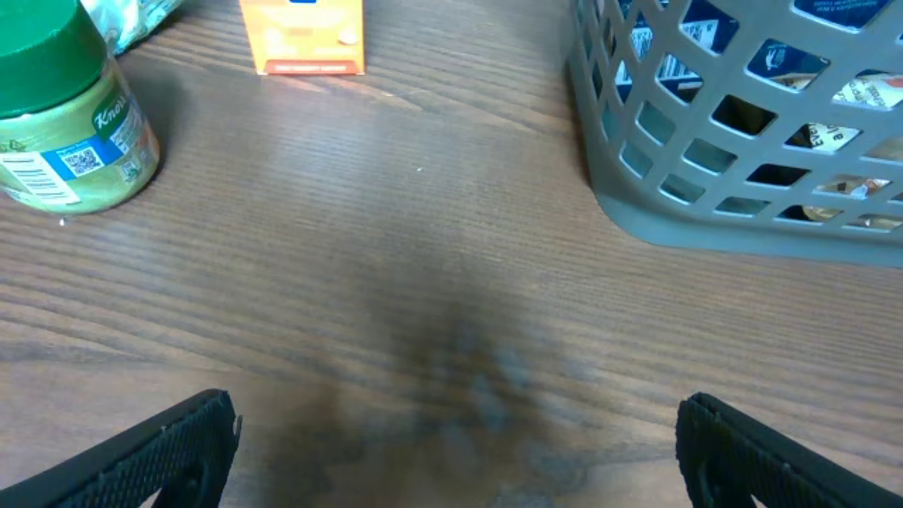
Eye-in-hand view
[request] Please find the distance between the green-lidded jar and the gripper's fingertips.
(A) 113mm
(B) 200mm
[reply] B
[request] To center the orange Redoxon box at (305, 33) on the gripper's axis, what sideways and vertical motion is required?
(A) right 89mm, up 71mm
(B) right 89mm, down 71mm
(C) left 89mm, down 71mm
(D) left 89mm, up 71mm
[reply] D
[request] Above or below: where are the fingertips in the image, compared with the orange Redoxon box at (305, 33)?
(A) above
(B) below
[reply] B
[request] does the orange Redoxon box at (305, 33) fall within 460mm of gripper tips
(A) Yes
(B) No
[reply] A
